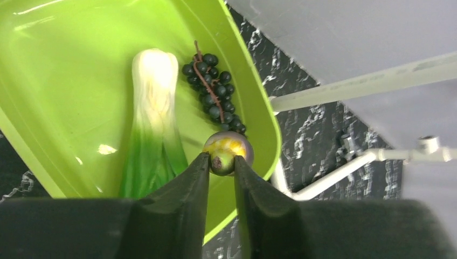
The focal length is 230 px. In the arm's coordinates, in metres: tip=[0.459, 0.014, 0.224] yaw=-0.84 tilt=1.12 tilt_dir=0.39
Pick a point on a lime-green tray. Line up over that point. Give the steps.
Lime-green tray: pixel (71, 40)
Where the gripper would land: (220, 159)
Gap right in the picture ≈ -0.088 m
Gap up in the picture ≈ 0.146 m
Picture right, in the arm's axes = (cos(yaw), sin(yaw)) = (cos(-0.84), sin(-0.84)) = (0.667, -0.745)
Picture up, in the arm's axes = (-sin(yaw), cos(yaw)) = (0.745, 0.667)
Move = gap right × picture right + gap up × picture up = -0.088 × (0.667, -0.745) + 0.146 × (0.745, 0.667) = (0.050, 0.163) m
Target = tip + move = (0.459, 0.014) + (0.050, 0.163) = (0.509, 0.177) m
Length of the move = √(0.050² + 0.163²) = 0.170 m
Lined up before moving (within 0.02 m)? 0.170 ≥ 0.02, so no
